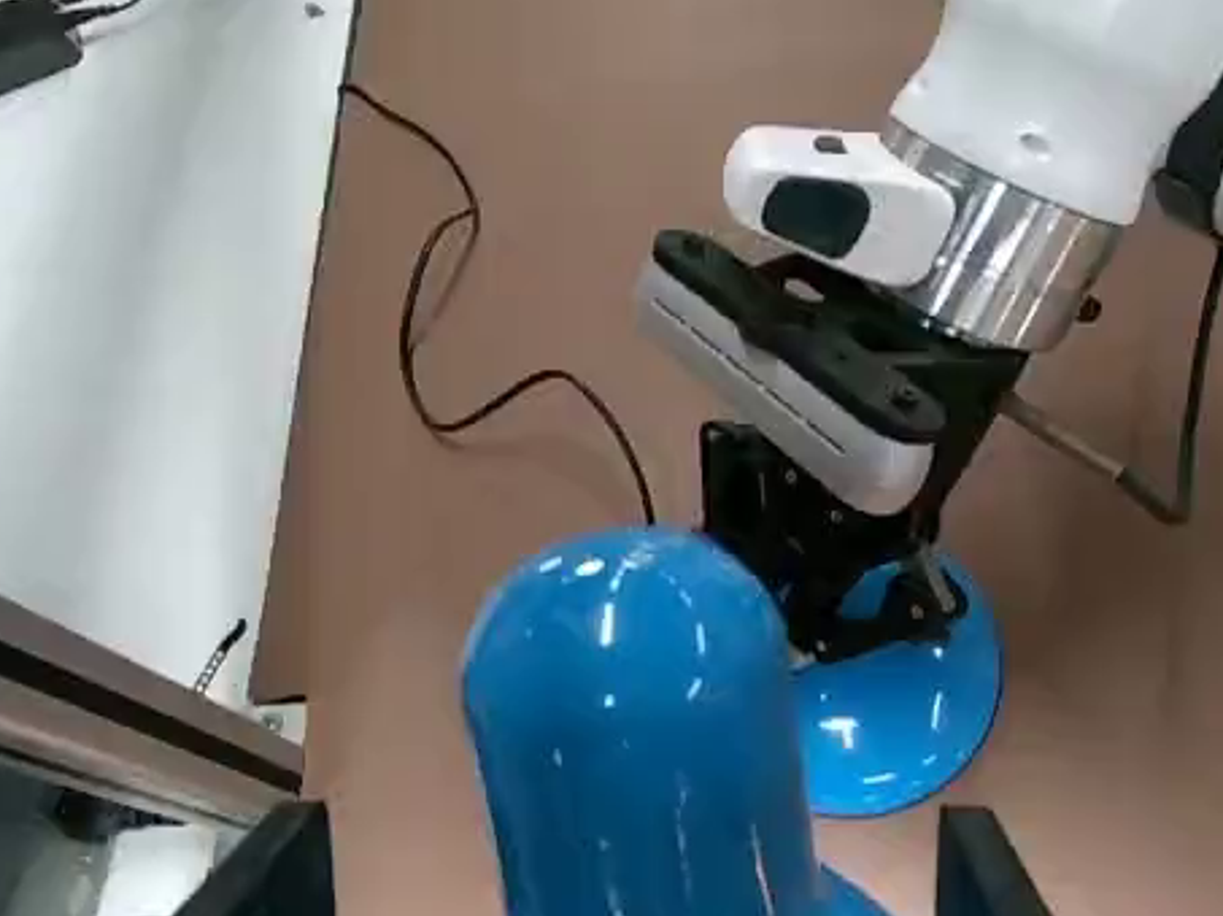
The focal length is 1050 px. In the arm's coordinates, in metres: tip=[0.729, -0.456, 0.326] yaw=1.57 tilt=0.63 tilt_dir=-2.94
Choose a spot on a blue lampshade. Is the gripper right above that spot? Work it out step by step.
Blue lampshade: at (641, 790)
Spot straight below the gripper: (640, 822)
Error right in the image ≈ 0.002 m
Error up in the image ≈ 0.002 m
Image right, in the arm's axes = (cos(yaw), sin(yaw)) = (cos(1.57), sin(1.57)) = (0.001, 1.000)
Image up, in the arm's axes = (-sin(yaw), cos(yaw)) = (-1.000, 0.001)
Move = error right * image right + error up * image up = 0.002 * (0.001, 1.000) + 0.002 * (-1.000, 0.001) = (-0.002, 0.002) m
New position = tip + move = (0.729, -0.456) + (-0.002, 0.002) = (0.727, -0.454) m
Length of the move = sqrt((-0.002)^2 + 0.002^2) = 0.003 m
Lined up (within 0.02 m)? 0.003 < 0.02, so yes
